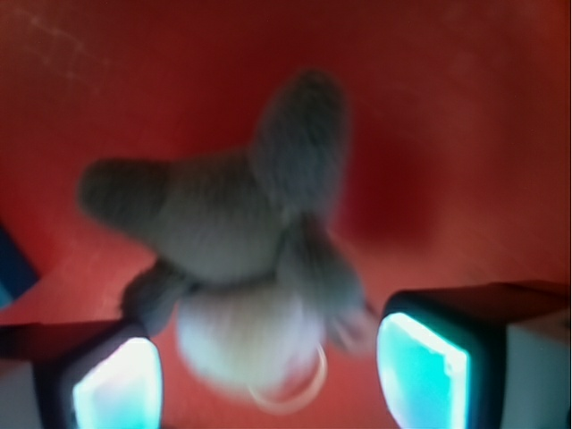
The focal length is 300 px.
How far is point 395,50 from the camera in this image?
0.207 ft

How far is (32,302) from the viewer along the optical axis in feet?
0.354

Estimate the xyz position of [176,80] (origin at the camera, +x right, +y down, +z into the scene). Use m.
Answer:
(-0.024, -0.034, 0.071)

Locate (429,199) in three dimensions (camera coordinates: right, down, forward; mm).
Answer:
(41, -5, 76)

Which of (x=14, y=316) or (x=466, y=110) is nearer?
(x=466, y=110)

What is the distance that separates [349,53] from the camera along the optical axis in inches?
2.55

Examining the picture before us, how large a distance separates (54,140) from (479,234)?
0.123 meters

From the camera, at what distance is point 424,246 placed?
0.082 meters

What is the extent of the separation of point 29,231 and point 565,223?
0.166m

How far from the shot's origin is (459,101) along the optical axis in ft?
0.216

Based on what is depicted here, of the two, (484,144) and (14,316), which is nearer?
(484,144)

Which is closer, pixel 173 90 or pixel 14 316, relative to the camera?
pixel 173 90

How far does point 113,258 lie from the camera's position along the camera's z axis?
0.095m

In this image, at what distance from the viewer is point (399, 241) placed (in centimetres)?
8.2

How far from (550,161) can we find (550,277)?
1.48 inches

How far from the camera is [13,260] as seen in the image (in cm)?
9.3

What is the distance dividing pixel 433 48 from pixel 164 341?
12.0cm

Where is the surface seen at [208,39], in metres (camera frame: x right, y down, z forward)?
(-0.015, -0.042, 0.067)

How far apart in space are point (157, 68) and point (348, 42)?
46mm

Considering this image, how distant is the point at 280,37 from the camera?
0.065m

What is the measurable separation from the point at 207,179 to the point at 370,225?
49 mm
